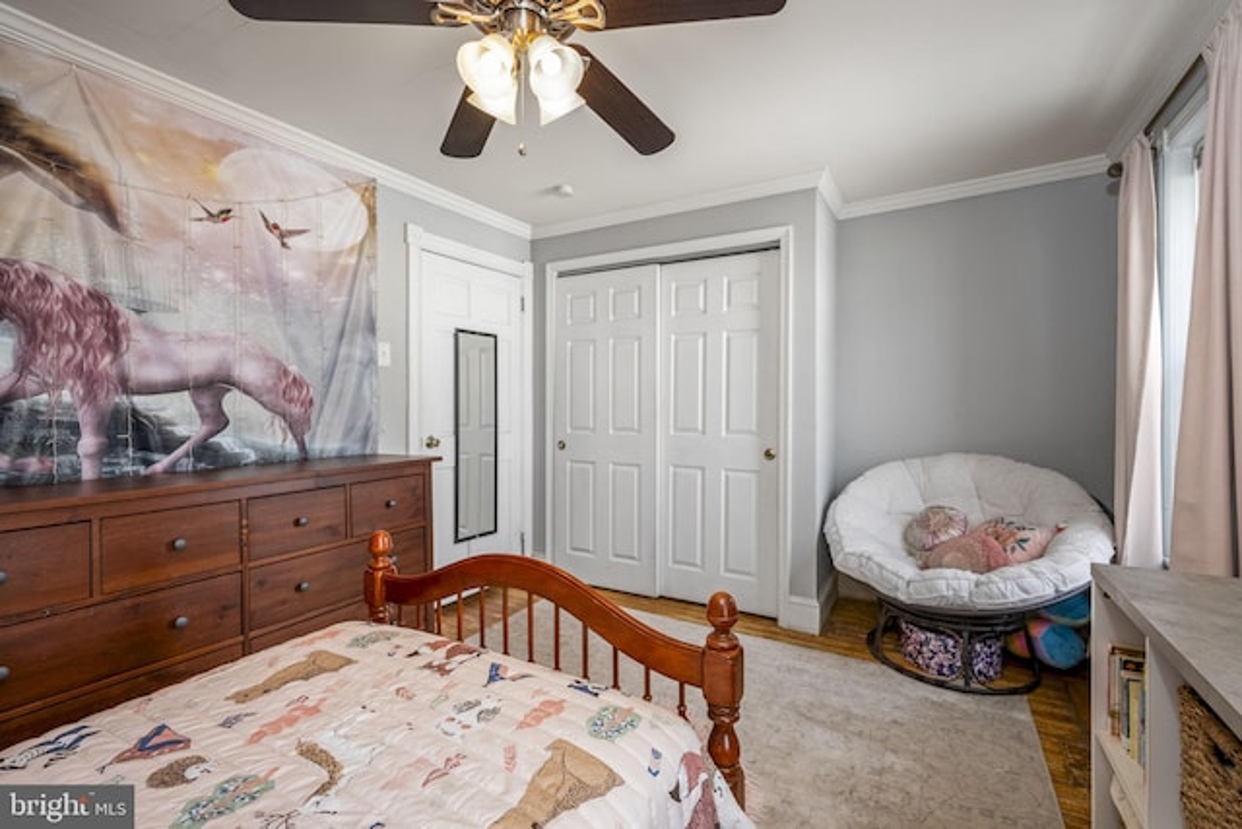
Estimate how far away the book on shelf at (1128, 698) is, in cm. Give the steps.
Opposite edges: (1132, 648), (1132, 759)
Actual size: about 26.5 cm
Size in pixels = 759 - 648 = 111 px
Focal length: about 550 px
Distance = focal length * actual size / size in pixels = 550 * 26.5 / 111 = 131.3 cm
